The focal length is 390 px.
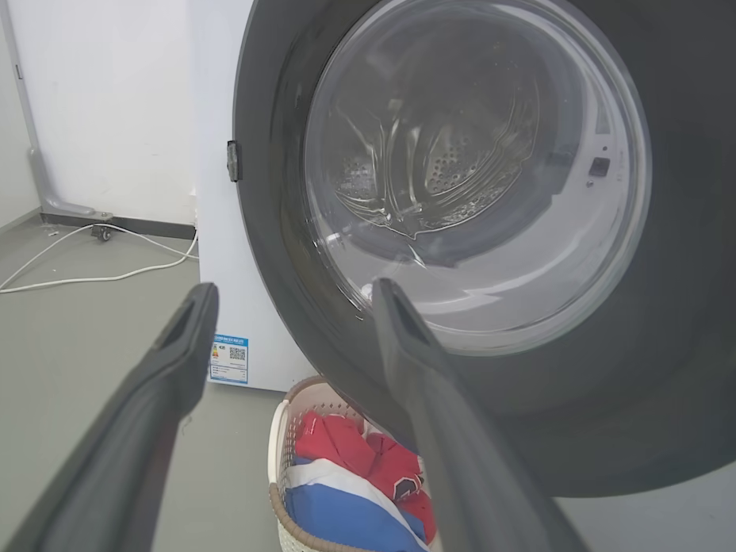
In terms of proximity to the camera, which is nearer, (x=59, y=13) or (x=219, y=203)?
(x=219, y=203)

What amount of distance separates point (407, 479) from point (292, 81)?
1.720ft

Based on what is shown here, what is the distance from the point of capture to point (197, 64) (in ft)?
1.325

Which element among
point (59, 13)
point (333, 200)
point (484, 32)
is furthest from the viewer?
point (59, 13)

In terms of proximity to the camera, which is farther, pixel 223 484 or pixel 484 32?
pixel 223 484

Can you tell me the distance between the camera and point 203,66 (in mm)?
406

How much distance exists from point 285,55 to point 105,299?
77.7 cm

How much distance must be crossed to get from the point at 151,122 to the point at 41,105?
12.14 inches

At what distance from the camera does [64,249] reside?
1.001 meters

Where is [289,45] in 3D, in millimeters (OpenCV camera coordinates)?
(-80, -239, 385)

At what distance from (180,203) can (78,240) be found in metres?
0.328

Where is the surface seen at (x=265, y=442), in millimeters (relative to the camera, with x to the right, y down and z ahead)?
(-169, 274, 628)

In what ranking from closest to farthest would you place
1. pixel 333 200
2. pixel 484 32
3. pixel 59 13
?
pixel 484 32 < pixel 333 200 < pixel 59 13

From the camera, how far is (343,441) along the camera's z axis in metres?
0.526

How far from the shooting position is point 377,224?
0.561 m

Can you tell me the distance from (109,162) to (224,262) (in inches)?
30.47

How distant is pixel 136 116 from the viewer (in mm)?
948

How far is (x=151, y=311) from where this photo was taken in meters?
0.849

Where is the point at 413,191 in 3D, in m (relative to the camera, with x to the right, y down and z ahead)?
(0.061, -0.117, 0.546)

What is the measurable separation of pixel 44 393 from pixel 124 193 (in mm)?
660

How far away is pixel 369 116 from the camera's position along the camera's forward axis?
486 mm

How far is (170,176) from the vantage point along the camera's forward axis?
3.432ft

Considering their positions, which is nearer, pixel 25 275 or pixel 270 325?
pixel 270 325
